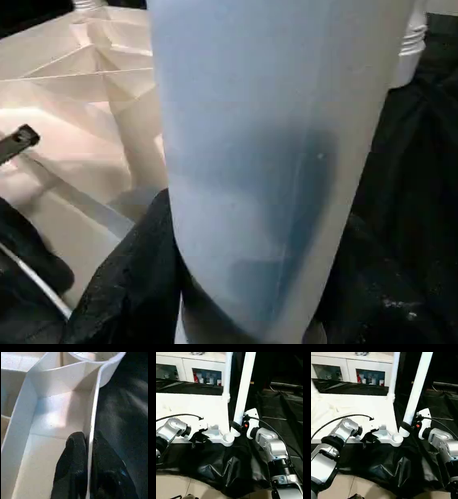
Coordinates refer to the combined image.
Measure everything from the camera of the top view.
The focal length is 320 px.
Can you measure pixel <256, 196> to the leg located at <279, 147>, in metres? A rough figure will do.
0.01
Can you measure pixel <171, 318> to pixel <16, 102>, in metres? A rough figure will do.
0.36
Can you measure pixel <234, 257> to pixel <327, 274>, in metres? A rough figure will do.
0.02
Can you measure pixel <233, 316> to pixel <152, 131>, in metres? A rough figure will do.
0.23
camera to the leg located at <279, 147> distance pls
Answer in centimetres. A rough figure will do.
5
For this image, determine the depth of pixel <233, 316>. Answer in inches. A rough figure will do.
3
